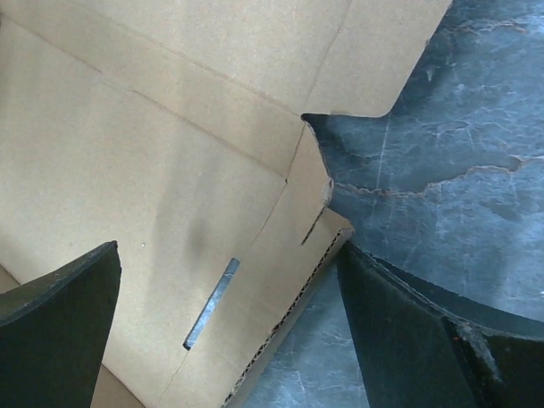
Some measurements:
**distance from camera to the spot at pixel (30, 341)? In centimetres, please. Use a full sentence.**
From the viewpoint of this photo, the spot at pixel (30, 341) is 7.7 cm away.

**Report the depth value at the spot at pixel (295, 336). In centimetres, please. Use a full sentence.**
The distance from the camera to the spot at pixel (295, 336) is 16.3 cm.

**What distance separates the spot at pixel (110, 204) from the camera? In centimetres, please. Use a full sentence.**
Measured from the camera, the spot at pixel (110, 204) is 18.9 cm away.

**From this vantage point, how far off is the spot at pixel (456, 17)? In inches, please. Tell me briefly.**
The depth of the spot at pixel (456, 17) is 5.8 in.

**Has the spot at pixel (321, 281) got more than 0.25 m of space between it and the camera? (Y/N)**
N

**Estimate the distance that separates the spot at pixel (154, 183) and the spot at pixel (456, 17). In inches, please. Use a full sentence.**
The estimated distance from the spot at pixel (456, 17) to the spot at pixel (154, 183) is 5.5 in.

